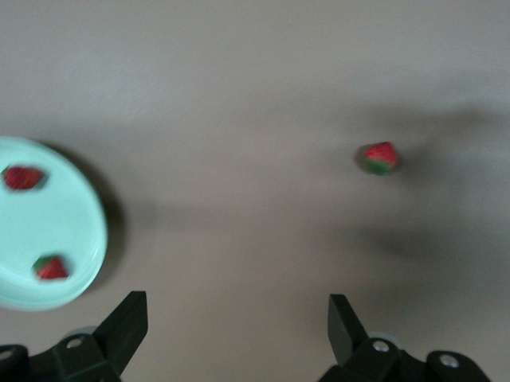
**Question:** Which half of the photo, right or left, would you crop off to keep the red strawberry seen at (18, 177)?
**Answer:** Right

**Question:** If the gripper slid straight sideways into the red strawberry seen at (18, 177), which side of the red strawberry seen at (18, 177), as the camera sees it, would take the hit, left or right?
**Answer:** Right

